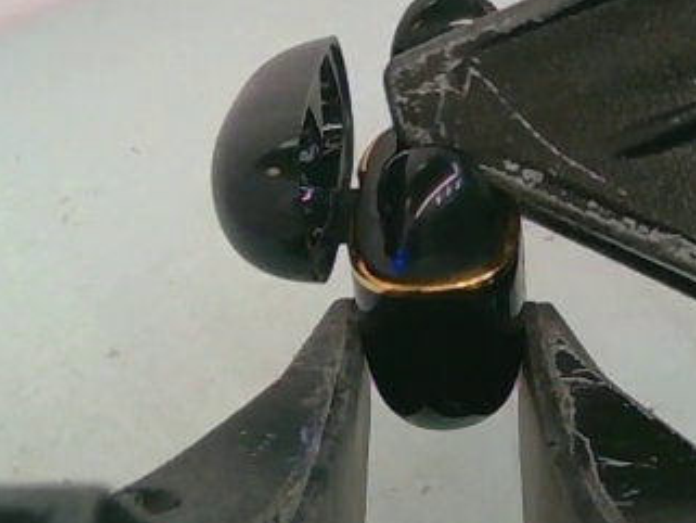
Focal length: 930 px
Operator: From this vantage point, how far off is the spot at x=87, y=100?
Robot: The camera is 61 cm from the spot at x=87, y=100.
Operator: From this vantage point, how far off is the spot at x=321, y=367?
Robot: The camera is 11 cm from the spot at x=321, y=367.
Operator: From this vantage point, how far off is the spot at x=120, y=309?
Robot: The camera is 45 cm from the spot at x=120, y=309.
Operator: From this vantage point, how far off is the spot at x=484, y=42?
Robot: The camera is 12 cm from the spot at x=484, y=42.
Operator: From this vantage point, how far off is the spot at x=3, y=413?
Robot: The camera is 41 cm from the spot at x=3, y=413.
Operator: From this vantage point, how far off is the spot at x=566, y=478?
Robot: The camera is 8 cm from the spot at x=566, y=478.
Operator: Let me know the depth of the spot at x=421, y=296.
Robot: The camera is 12 cm from the spot at x=421, y=296.
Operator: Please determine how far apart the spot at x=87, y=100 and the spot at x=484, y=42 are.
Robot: It's about 52 cm.
